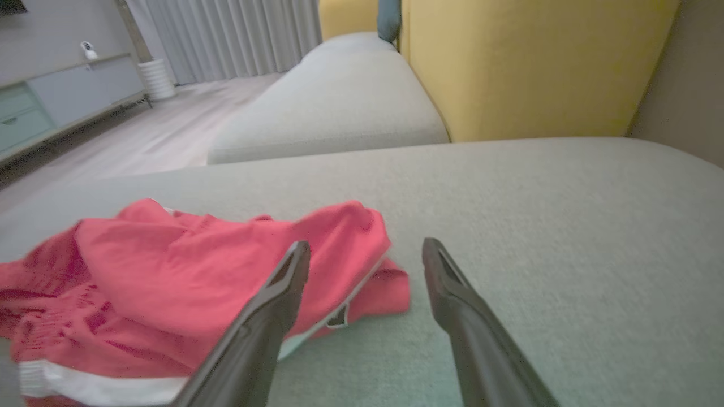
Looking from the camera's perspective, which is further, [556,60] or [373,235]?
[556,60]

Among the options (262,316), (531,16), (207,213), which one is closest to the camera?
(262,316)

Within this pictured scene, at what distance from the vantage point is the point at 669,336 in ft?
0.519

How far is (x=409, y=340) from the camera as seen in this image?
0.177 meters

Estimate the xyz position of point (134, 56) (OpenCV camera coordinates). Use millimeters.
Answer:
(-2223, -1668, 2609)

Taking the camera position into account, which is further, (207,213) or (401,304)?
(207,213)

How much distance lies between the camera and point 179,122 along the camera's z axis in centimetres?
211.0

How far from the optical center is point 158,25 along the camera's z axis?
314.0cm

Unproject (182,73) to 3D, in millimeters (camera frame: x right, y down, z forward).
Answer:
(-2288, -1946, 3456)

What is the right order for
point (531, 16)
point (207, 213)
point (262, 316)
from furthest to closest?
point (531, 16) → point (207, 213) → point (262, 316)

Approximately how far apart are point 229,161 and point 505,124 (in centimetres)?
57.1

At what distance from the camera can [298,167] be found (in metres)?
0.388

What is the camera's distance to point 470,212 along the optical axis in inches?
10.35

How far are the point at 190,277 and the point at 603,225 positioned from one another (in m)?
0.324

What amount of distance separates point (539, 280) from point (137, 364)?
262 mm

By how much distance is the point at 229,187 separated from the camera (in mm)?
359

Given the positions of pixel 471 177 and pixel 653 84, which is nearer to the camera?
pixel 471 177

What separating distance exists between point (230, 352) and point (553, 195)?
310mm

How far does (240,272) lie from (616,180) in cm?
37.4

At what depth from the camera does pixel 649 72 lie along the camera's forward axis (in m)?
0.437

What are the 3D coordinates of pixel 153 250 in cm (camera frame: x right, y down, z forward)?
(-15.1, 1.7, 19.7)

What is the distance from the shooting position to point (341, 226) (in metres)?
0.174

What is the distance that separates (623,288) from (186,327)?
277 millimetres
